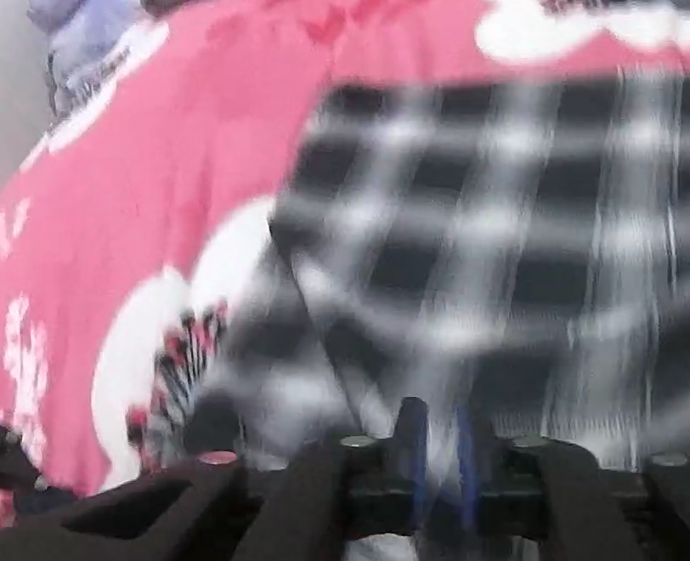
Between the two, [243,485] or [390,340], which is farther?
[390,340]

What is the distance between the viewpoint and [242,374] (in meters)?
0.27

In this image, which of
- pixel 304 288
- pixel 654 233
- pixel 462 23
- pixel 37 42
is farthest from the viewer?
pixel 37 42

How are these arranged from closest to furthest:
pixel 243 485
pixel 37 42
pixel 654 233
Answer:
pixel 243 485
pixel 654 233
pixel 37 42

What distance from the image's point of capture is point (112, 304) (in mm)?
381

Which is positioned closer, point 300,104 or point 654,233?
point 654,233

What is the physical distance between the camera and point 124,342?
354mm

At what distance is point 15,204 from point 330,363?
1.483 feet

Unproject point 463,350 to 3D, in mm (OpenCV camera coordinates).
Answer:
(44, 26, 234)

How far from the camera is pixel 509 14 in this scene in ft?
1.36

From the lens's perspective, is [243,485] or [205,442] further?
[205,442]

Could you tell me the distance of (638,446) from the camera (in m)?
0.18

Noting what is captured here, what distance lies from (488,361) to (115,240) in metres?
0.30

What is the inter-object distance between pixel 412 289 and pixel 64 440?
220 mm

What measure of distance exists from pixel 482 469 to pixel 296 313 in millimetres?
194

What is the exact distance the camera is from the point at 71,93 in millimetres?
1032

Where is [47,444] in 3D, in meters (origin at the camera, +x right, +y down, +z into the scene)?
(-0.177, 0.095, 0.335)

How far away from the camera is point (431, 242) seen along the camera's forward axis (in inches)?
10.81

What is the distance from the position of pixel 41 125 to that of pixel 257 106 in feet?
3.70

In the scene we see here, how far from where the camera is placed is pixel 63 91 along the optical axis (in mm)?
1048

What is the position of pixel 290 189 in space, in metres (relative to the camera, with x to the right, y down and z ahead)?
(-0.030, -0.048, 0.339)

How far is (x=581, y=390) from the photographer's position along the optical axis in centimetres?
20.2

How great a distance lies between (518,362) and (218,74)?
0.41m
